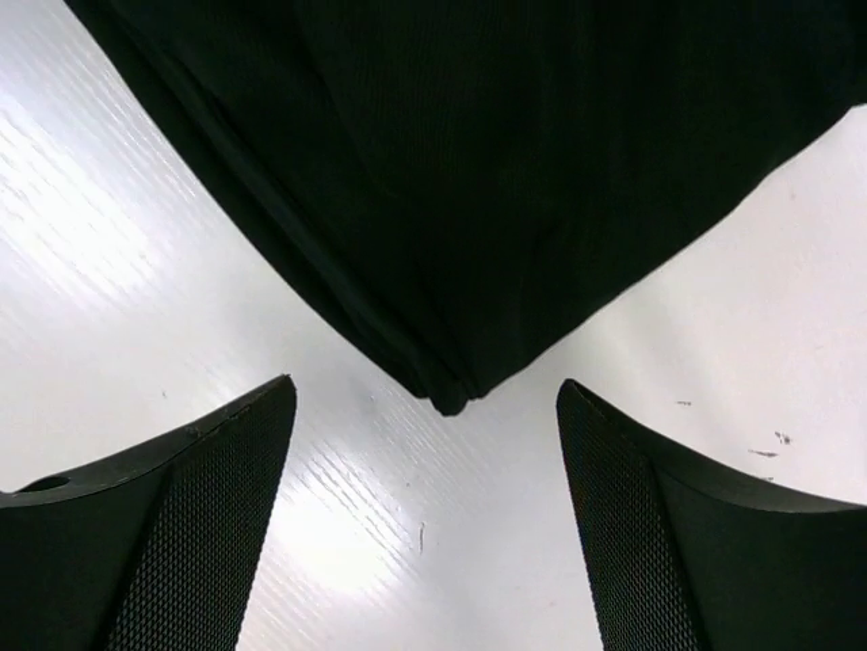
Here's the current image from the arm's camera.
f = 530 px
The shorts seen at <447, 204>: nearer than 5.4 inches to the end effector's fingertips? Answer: yes
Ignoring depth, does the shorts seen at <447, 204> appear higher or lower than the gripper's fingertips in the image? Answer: higher
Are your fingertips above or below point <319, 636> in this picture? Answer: above
